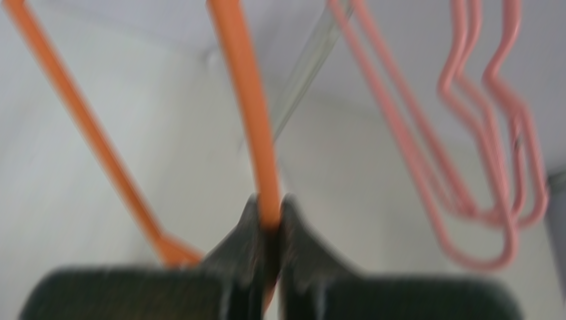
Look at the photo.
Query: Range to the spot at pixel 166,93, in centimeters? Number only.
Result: 49.7
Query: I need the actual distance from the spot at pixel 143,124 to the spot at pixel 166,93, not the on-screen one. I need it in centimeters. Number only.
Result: 6.3
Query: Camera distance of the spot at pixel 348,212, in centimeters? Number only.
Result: 51.1
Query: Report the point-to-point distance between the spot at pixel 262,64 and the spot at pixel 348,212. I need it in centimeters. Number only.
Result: 27.9
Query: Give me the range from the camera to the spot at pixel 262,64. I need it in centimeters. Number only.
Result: 54.4
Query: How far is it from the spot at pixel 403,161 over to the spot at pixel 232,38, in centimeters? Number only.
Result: 55.9
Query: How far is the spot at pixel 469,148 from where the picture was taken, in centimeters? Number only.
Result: 66.5
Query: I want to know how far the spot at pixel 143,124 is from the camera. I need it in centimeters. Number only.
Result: 46.5
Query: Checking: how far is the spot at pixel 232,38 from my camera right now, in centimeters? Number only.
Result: 8.2
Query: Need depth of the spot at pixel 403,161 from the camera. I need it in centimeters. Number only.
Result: 59.2
